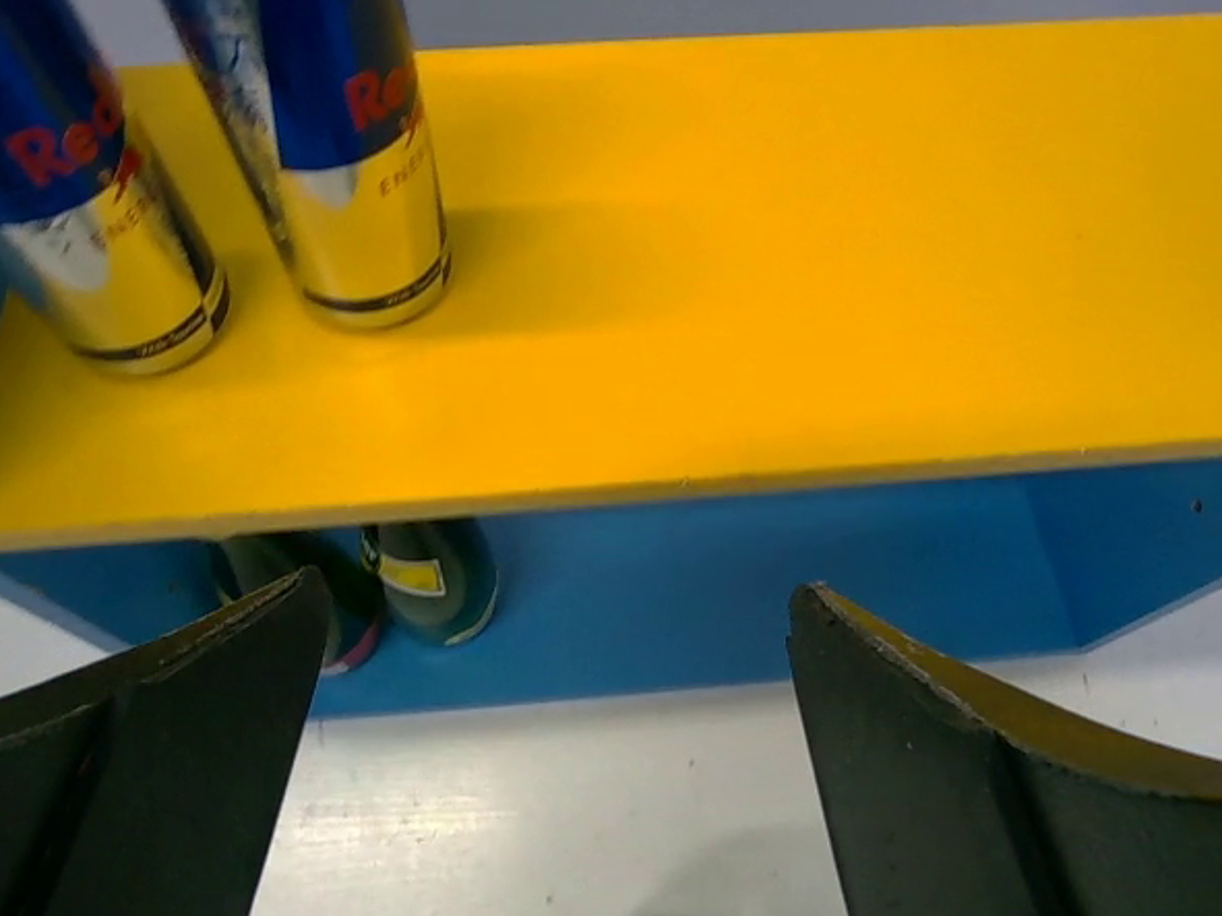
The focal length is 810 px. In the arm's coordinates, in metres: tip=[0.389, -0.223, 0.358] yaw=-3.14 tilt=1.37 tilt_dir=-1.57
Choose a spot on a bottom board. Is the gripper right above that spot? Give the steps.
Bottom board: at (625, 598)
Spot straight below the gripper: (550, 823)
Offset right in the picture ≈ 0.040 m
Offset up in the picture ≈ 0.129 m
Picture right, in the arm's axes = (cos(yaw), sin(yaw)) = (cos(-3.14), sin(-3.14)) = (-1.000, -0.002)
Picture up, in the arm's axes = (-sin(yaw), cos(yaw)) = (0.002, -1.000)
Move = offset right * picture right + offset up * picture up = 0.040 * (-1.000, -0.002) + 0.129 * (0.002, -1.000) = (-0.040, -0.129) m
New position = tip + move = (0.389, -0.223) + (-0.040, -0.129) = (0.349, -0.352) m
Length of the move = sqrt((-0.040)^2 + (-0.129)^2) = 0.135 m
Lined up (within 0.02 m)? 0.135 >= 0.02, so no
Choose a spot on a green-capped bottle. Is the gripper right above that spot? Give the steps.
Green-capped bottle: at (437, 573)
Spot straight below the gripper: (550, 823)
Offset right in the picture ≈ -0.059 m
Offset up in the picture ≈ 0.097 m
Picture right, in the arm's axes = (cos(yaw), sin(yaw)) = (cos(-3.14), sin(-3.14)) = (-1.000, -0.002)
Picture up, in the arm's axes = (-sin(yaw), cos(yaw)) = (0.002, -1.000)
Move = offset right * picture right + offset up * picture up = -0.059 * (-1.000, -0.002) + 0.097 * (0.002, -1.000) = (0.059, -0.097) m
New position = tip + move = (0.389, -0.223) + (0.059, -0.097) = (0.448, -0.320) m
Length of the move = sqrt(0.059^2 + (-0.097)^2) = 0.114 m
Lined up (within 0.02 m)? 0.114 >= 0.02, so no
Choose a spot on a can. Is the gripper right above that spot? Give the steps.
Can: at (42, 160)
Spot straight below the gripper: (550, 823)
Offset right in the picture ≈ -0.120 m
Offset up in the picture ≈ 0.096 m
Picture right, in the arm's axes = (cos(yaw), sin(yaw)) = (cos(-3.14), sin(-3.14)) = (-1.000, -0.002)
Picture up, in the arm's axes = (-sin(yaw), cos(yaw)) = (0.002, -1.000)
Move = offset right * picture right + offset up * picture up = -0.120 * (-1.000, -0.002) + 0.096 * (0.002, -1.000) = (0.120, -0.096) m
New position = tip + move = (0.389, -0.223) + (0.120, -0.096) = (0.509, -0.319) m
Length of the move = sqrt(0.120^2 + (-0.096)^2) = 0.154 m
Lined up (within 0.02 m)? 0.154 >= 0.02, so no
